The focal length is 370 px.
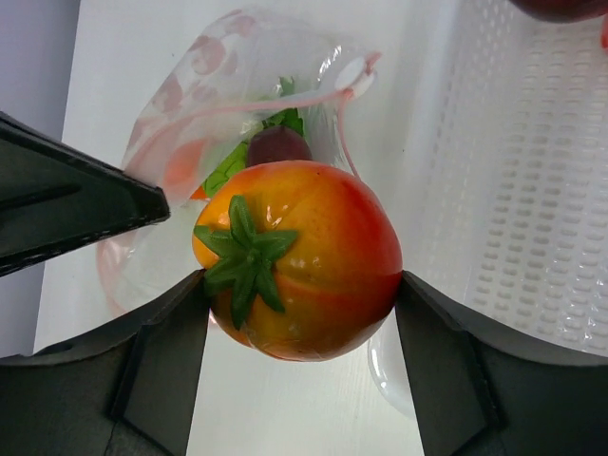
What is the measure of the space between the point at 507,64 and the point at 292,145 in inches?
7.42

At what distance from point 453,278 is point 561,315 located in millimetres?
79

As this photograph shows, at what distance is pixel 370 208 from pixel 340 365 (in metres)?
0.271

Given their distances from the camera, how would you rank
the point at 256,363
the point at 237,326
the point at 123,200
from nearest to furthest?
the point at 237,326 < the point at 123,200 < the point at 256,363

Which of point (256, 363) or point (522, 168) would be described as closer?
point (522, 168)

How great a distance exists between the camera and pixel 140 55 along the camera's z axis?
0.552m

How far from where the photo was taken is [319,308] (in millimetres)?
113

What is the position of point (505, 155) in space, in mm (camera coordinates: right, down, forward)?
(159, -62, 296)

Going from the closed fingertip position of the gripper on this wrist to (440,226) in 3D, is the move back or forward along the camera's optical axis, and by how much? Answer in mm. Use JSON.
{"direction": "forward", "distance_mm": 170}

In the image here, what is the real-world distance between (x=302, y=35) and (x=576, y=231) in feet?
1.071

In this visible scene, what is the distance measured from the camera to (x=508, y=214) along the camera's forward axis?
29.2cm

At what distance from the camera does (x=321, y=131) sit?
1.265 ft

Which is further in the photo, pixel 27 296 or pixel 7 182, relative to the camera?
pixel 27 296

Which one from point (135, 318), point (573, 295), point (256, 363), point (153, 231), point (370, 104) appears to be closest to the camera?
point (135, 318)

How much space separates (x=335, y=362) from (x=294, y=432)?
0.091 metres

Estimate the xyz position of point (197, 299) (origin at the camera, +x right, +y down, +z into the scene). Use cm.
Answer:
(-3.7, 2.3, 12.4)

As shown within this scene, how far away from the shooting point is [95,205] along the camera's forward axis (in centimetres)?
15.3

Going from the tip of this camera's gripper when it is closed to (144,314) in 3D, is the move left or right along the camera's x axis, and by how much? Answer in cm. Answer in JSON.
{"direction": "left", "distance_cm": 4.1}

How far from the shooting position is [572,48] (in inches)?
10.97

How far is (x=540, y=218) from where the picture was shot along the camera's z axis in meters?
0.282

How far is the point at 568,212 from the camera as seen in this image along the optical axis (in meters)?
0.272

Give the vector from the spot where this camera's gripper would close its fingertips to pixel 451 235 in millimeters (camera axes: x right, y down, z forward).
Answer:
(123, -17, 165)

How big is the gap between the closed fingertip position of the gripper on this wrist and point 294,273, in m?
0.037

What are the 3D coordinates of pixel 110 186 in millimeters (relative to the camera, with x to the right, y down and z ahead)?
(-82, -19, 153)

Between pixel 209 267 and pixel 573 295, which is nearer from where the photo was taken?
pixel 209 267

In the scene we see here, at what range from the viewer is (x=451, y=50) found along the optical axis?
0.325m

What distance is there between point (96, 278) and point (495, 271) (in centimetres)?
54.5
